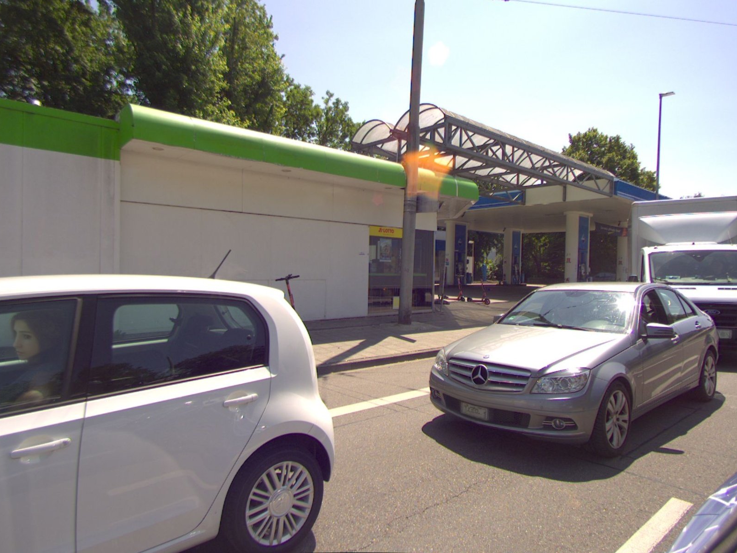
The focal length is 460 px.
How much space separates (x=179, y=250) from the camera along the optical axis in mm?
9006

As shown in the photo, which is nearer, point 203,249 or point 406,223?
point 203,249

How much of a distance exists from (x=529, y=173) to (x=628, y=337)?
57.5 ft

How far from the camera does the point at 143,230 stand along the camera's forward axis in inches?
336

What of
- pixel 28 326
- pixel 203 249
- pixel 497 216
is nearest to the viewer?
pixel 28 326

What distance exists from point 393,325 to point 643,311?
21.0 ft

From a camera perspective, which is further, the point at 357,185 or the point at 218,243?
the point at 357,185

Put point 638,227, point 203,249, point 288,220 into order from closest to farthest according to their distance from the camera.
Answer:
point 203,249
point 288,220
point 638,227

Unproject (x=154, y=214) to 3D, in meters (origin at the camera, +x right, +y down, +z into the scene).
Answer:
(-4.14, -1.16, 8.69)

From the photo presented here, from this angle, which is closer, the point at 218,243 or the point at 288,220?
the point at 218,243

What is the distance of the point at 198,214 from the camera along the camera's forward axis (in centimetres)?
923

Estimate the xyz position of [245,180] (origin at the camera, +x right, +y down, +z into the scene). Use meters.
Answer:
(-2.68, -2.01, 9.85)

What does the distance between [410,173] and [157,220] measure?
5.99 meters

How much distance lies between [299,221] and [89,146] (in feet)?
14.8

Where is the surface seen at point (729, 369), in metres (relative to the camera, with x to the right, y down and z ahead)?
(5.79, 1.44, 7.53)

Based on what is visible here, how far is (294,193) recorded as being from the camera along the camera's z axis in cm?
1070

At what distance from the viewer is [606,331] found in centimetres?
454

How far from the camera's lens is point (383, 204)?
41.1ft

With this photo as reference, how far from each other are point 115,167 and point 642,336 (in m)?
8.32

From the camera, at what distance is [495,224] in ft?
121

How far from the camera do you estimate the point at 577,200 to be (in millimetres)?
23064

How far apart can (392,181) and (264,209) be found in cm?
317

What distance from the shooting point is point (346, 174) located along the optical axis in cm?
1022
